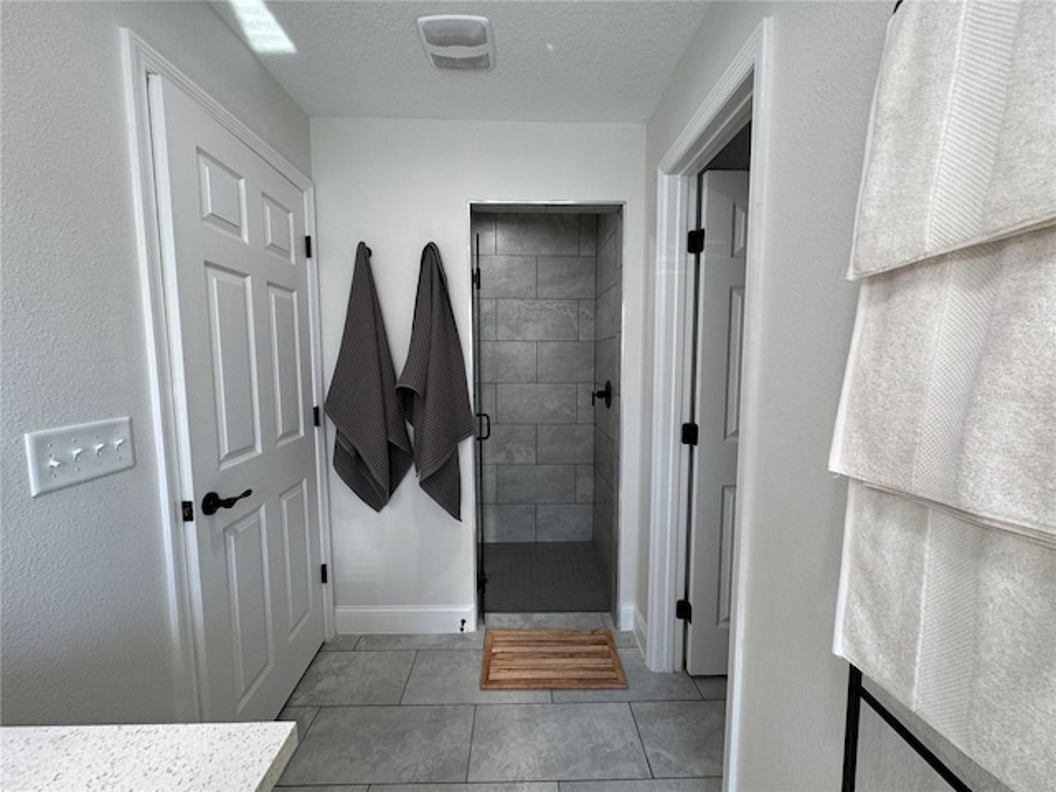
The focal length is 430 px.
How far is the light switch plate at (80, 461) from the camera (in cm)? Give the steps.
Endpoints: (27, 466), (134, 447)
True span ≈ 22.5 cm
Apparent span = √((134 − 27)² + (466 − 447)²) = 109 px
Depth = focal length × true span / apparent span = 430 × 22.5 / 109 = 88.8 cm
